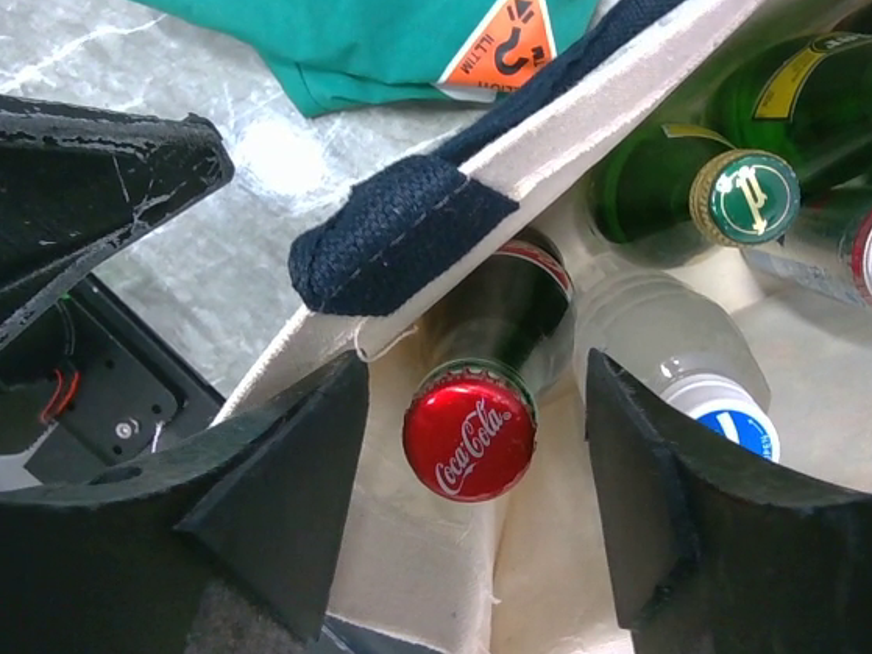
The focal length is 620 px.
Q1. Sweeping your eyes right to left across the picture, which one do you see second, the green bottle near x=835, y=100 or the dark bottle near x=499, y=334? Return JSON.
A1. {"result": "the dark bottle"}

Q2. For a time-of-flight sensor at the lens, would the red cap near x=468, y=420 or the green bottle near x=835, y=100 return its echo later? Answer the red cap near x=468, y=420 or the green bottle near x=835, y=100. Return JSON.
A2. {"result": "the green bottle"}

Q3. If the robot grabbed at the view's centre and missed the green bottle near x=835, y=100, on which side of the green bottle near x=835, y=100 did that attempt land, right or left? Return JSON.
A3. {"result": "left"}

